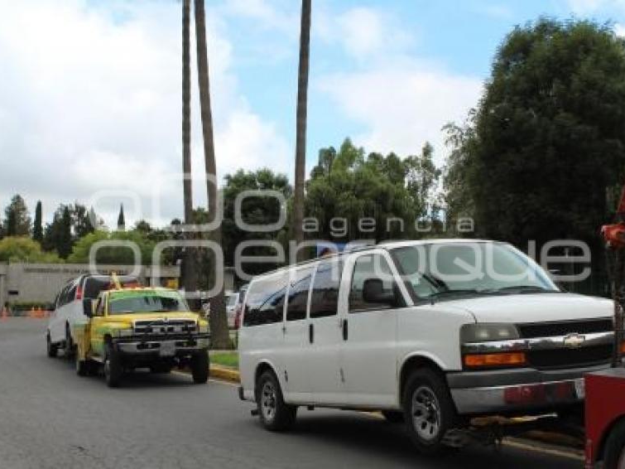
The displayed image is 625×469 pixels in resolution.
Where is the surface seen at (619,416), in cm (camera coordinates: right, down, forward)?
(202, 119, 571)

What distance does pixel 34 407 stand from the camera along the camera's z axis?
1340 cm

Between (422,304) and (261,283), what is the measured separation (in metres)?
4.05

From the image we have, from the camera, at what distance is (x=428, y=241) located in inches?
346

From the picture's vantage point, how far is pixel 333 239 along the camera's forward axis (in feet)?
155

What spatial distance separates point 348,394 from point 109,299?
10.3 m

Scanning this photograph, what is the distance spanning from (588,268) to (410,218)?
72.6ft

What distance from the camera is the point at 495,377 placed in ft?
23.1

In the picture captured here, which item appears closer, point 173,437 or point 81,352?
point 173,437

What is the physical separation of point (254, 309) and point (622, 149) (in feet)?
68.0

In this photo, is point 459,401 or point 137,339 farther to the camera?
point 137,339

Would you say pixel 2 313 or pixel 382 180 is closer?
pixel 382 180

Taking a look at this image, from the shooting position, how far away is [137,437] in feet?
34.4

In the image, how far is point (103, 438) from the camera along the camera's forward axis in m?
10.4

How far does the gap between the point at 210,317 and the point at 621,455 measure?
1828 centimetres

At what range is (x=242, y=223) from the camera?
221ft

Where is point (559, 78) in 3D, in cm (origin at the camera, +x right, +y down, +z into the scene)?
(841, -532, 2970)

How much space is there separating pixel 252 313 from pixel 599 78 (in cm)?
2090

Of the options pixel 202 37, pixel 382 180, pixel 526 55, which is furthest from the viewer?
pixel 382 180

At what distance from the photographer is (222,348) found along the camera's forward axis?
2312 centimetres

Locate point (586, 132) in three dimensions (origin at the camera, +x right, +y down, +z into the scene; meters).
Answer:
(8.91, -3.30, 28.32)

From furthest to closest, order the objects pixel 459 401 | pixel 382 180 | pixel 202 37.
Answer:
pixel 382 180
pixel 202 37
pixel 459 401

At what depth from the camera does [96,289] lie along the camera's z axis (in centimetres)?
2232
